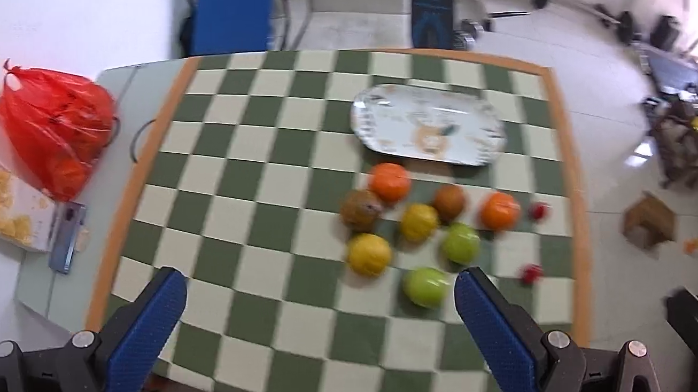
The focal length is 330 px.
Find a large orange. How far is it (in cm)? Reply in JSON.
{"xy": [498, 212], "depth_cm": 45.0}
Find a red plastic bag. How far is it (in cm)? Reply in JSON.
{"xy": [56, 120], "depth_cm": 51.8}
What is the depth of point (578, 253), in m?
0.431
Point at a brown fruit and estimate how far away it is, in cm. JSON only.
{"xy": [448, 202], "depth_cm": 47.1}
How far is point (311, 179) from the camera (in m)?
0.558
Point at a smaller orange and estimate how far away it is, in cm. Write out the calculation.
Pixel: (389, 178)
Edge pixels: (369, 180), (410, 185)
Size in pixels = sqrt((410 - 369)**2 + (185 - 180)**2) = 41 px
Real size ~ 6.5 cm
Distance = focal length * real size / size in pixels = 330 * 6.5 / 41 = 52.3 cm
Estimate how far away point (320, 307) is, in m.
0.458
